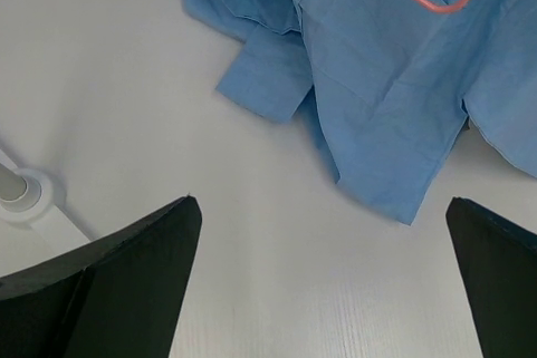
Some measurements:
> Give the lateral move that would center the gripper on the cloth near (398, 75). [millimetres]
61 millimeters to the right
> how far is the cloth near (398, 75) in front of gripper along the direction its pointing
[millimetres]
~230 millimeters
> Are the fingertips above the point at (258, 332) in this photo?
yes
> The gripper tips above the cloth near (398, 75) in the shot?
no
